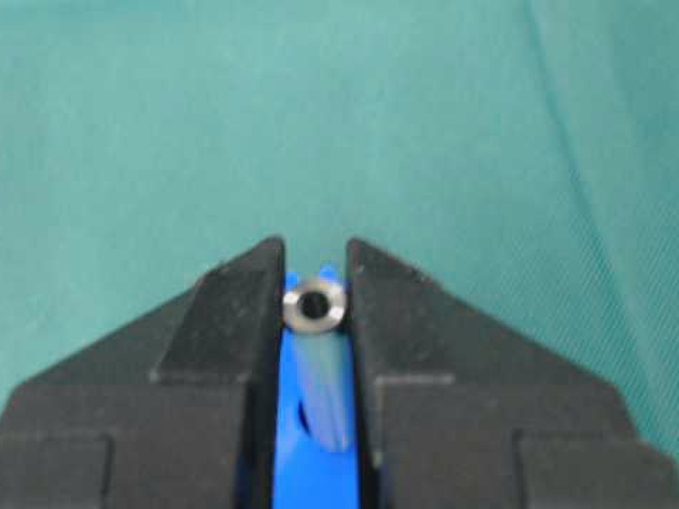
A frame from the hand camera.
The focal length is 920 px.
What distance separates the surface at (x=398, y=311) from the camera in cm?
11.7
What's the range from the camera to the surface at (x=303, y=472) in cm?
19.5
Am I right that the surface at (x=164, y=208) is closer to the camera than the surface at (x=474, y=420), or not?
no
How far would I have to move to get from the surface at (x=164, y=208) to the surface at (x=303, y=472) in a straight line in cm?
10.5
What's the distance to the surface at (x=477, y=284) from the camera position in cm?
26.0
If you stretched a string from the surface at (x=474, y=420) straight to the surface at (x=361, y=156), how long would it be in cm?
19.3
